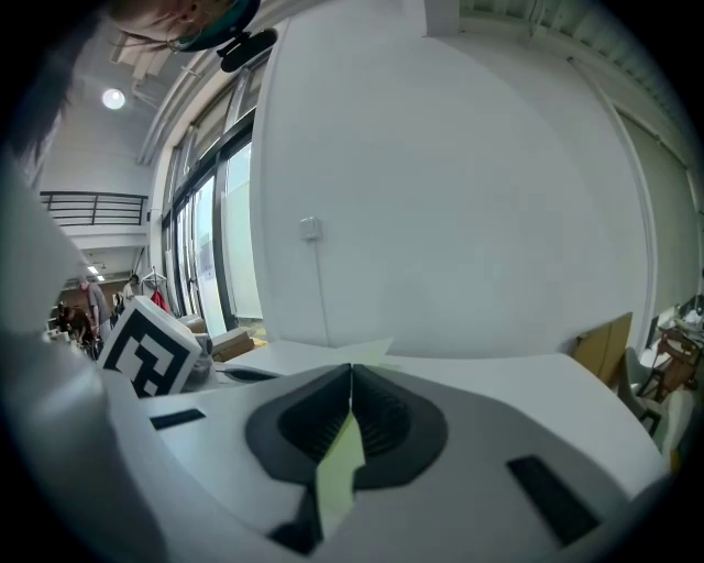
In the actual world, the point at (x=232, y=280) is how far from the point at (x=227, y=198), in feet? They're about 3 ft apart.
Can you tell how far the point at (x=235, y=324) is from the camera, in feet? 5 ft, roughly.
From this vantage point, how far off is the point at (x=227, y=198), in feet? 4 ft from the camera.
How distant is the point at (x=204, y=317) from the point at (x=218, y=280), in feet? It comes to 3 ft.
